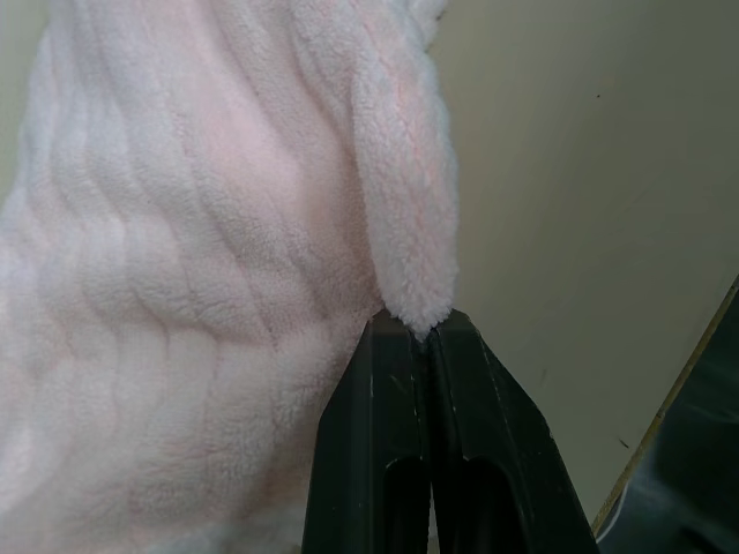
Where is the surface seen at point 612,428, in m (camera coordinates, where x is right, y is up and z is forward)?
(0.049, -0.030, 0.091)

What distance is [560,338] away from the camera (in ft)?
0.302

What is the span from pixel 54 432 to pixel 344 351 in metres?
0.081

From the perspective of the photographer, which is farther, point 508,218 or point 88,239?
point 88,239

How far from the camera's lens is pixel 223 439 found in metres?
0.088

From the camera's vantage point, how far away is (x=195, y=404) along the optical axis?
9.6cm

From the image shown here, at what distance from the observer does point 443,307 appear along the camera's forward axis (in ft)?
0.262

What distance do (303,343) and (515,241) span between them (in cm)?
4.7

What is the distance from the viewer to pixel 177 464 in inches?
3.52

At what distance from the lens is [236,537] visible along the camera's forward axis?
0.280 ft

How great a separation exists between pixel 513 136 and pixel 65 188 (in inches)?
4.58

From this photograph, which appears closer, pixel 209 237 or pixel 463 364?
pixel 463 364

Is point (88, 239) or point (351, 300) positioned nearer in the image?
point (351, 300)

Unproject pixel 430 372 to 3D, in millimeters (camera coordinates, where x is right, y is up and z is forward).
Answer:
(10, -15, 74)

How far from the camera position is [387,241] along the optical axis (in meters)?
0.082

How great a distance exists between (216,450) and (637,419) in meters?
0.083

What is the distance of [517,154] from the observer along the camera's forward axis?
0.094 meters

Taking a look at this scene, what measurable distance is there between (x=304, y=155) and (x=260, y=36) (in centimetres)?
2.9

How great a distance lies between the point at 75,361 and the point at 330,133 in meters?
0.089

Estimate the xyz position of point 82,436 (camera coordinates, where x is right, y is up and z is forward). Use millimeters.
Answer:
(-68, -37, 106)

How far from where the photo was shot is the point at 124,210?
0.113m
